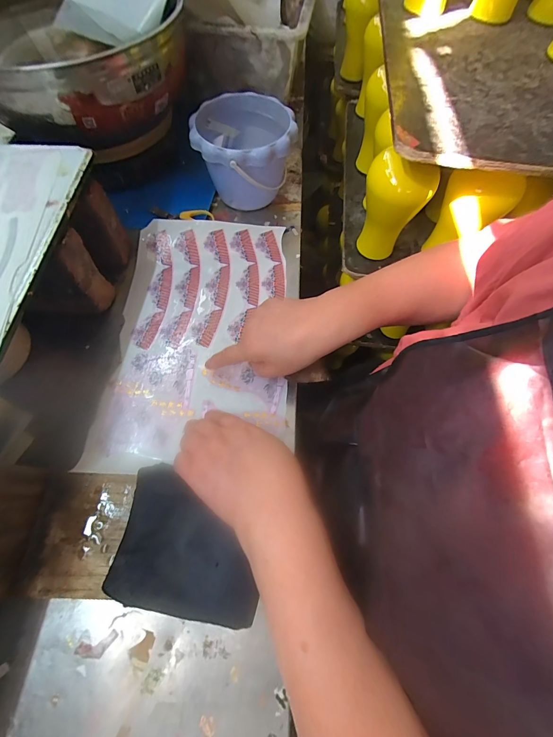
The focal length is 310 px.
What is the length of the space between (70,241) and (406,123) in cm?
42.8

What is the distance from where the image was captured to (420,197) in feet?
1.485

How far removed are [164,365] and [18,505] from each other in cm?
20.1

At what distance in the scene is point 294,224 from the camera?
0.521 meters

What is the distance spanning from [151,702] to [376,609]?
0.235 meters

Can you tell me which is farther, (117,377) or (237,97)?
(237,97)

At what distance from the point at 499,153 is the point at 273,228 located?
30.5 centimetres

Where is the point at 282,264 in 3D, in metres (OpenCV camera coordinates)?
(0.009, -0.162, 0.482)

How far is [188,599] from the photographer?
10.21 inches

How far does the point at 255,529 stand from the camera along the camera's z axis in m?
0.240

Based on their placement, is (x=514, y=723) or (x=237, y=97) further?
(x=237, y=97)

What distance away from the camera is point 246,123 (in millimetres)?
509

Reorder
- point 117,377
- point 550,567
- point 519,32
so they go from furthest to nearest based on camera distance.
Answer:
point 519,32
point 117,377
point 550,567

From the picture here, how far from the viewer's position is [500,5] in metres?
0.591

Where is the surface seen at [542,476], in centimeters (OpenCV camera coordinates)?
(12.8, 5.2, 14.8)

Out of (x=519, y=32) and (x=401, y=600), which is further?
(x=519, y=32)

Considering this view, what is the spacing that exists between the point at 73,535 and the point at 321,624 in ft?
0.864

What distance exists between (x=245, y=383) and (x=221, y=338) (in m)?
0.073

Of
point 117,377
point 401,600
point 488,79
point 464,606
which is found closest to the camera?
point 464,606

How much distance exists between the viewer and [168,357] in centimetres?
41.2

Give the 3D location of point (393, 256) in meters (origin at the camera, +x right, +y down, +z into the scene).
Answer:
(0.228, -0.218, 0.600)

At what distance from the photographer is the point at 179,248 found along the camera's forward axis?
487mm

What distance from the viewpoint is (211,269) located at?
1.575 feet
